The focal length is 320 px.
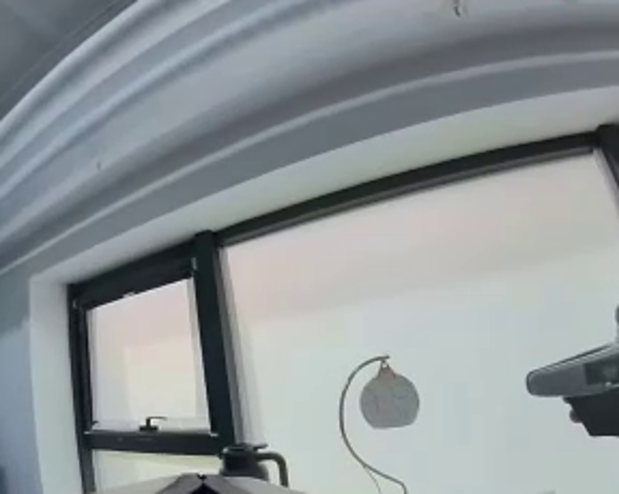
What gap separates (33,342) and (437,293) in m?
1.80

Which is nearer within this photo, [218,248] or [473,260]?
[473,260]

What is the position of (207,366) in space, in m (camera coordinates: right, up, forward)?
(-0.391, -0.474, 1.188)

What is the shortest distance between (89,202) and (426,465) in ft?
5.74

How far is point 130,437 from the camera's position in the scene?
118.2 cm

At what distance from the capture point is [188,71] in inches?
33.64

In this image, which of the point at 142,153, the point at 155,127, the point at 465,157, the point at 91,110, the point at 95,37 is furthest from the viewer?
the point at 465,157

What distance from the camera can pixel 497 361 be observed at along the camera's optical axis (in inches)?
42.65

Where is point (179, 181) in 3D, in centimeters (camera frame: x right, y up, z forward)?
(-47.1, 26.2, 116.6)

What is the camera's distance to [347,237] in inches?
52.21

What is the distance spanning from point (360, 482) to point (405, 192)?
3.562 feet

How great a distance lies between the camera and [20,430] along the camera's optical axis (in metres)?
1.02

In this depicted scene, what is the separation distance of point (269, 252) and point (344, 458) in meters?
0.87

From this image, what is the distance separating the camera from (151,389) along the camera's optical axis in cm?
129.4

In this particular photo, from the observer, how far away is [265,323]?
1298mm

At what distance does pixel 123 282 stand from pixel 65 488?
3.781 feet

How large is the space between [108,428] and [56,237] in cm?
104.1

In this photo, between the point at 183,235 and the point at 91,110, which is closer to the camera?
the point at 91,110

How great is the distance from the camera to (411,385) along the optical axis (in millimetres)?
708

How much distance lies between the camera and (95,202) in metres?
1.25

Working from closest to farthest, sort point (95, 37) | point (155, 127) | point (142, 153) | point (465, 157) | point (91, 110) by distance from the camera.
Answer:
1. point (95, 37)
2. point (91, 110)
3. point (155, 127)
4. point (142, 153)
5. point (465, 157)

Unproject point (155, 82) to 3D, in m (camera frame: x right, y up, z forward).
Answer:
(-0.411, 0.503, 0.859)

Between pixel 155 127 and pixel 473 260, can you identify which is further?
pixel 473 260
